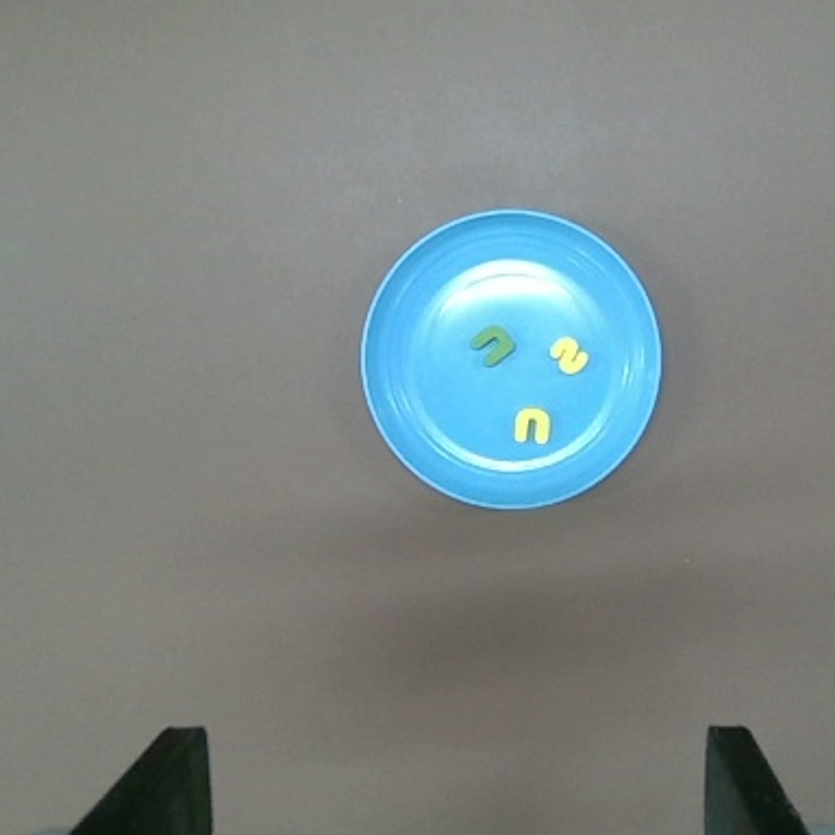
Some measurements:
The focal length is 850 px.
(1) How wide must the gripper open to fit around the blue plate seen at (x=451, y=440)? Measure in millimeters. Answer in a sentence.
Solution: Edge to edge, the blue plate seen at (x=451, y=440) spans 198 millimetres.
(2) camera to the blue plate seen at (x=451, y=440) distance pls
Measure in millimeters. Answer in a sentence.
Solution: The camera is separated from the blue plate seen at (x=451, y=440) by 579 millimetres.
